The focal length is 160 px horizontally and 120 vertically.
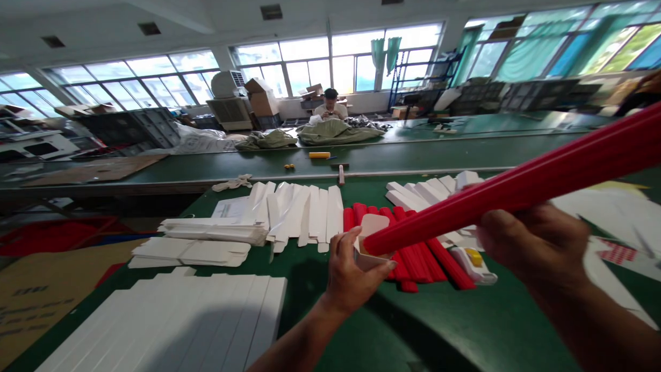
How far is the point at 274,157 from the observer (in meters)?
1.50

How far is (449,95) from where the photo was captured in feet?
18.77

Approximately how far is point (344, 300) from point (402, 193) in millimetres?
662

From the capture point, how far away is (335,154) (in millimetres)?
1406

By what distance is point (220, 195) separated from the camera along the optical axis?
0.93 meters

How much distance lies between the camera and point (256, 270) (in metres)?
0.52

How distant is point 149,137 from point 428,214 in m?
3.42

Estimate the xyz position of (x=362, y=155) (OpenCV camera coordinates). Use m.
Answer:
(0.270, -0.349, 1.399)

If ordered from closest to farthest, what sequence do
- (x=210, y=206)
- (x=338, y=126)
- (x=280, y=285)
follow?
(x=280, y=285) < (x=210, y=206) < (x=338, y=126)

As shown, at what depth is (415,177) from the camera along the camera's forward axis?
1.03 meters

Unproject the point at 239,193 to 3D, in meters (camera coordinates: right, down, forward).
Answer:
(-0.533, 0.054, 0.934)

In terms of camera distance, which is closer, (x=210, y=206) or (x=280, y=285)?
(x=280, y=285)

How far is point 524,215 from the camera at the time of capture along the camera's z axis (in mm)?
155

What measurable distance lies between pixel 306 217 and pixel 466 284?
1.767ft

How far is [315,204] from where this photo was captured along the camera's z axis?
73.7 cm

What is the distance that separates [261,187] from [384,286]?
2.545ft

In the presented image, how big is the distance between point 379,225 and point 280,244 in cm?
40.9

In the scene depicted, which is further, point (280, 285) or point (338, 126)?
point (338, 126)

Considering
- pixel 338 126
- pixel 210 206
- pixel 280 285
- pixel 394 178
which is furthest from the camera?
pixel 338 126

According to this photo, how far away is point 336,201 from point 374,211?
0.19 m

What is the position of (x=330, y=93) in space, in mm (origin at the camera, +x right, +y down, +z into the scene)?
(-6, -1523, 2000)

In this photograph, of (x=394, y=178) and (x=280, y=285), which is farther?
(x=394, y=178)

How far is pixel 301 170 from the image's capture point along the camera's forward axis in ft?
3.80
